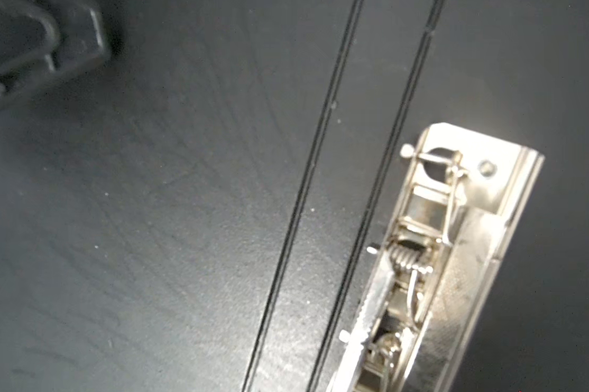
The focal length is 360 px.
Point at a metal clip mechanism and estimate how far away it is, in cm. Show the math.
Position in the image: (470, 179)
Edge pixels: (365, 290), (470, 333)
Apparent size = √((470 − 365)² + (333 − 290)²) = 113 px
True size ≈ 3.0 cm
Depth = focal length × true size ÷ apparent size = 360 × 3.0 ÷ 113 = 9.6 cm
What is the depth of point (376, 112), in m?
0.098
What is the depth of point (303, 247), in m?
0.108
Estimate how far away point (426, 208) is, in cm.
9.7
